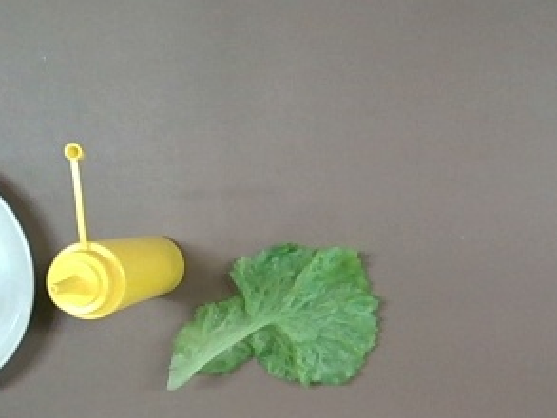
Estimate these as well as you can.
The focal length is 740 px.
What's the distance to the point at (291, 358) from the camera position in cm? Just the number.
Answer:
57.6
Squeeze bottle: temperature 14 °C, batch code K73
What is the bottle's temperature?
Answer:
14 °C
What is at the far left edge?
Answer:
It is part of a pale, round plate or dish, cut off by the edge of the picture.
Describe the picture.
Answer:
A yellow squeeze bottle with an open cap strap lies between a partly visible pale dish and a green lettuce leaf on a plain brownish-grey surface.
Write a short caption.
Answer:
A yellow squeeze bottle beside a leaf of lettuce on a brownish-grey surface.
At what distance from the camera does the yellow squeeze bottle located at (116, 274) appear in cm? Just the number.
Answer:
46.2
